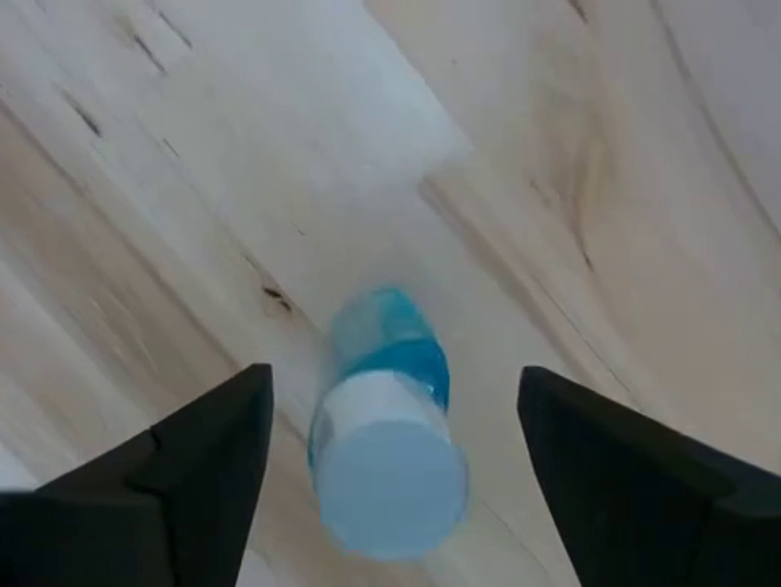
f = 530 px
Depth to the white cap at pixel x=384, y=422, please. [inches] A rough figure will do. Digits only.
3
